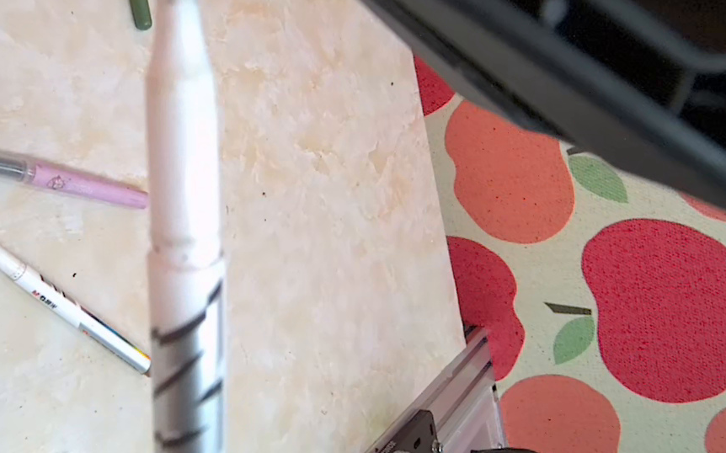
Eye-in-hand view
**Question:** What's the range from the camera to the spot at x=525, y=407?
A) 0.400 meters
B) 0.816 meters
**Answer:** B) 0.816 meters

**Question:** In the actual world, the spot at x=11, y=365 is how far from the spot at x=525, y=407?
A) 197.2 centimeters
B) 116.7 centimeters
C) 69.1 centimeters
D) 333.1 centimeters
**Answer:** C) 69.1 centimeters

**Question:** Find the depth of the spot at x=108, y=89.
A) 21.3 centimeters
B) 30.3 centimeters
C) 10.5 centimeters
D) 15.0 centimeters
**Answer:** B) 30.3 centimeters

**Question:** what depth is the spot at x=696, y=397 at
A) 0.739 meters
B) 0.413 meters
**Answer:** A) 0.739 meters

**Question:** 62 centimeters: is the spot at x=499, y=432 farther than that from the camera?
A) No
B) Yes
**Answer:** B) Yes

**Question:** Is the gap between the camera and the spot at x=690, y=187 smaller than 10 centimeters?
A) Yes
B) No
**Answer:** A) Yes

